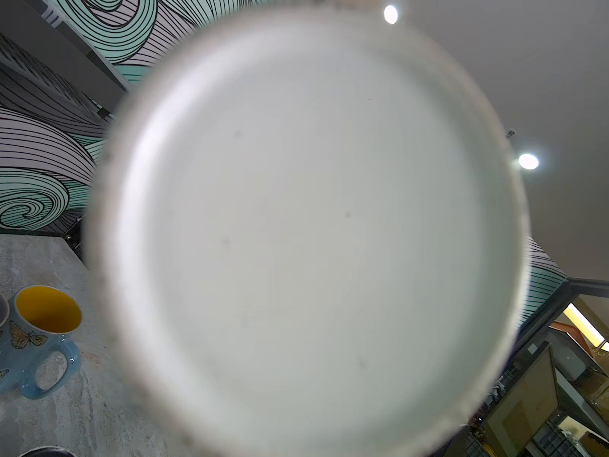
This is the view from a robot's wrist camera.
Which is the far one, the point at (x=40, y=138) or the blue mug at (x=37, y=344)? point at (x=40, y=138)
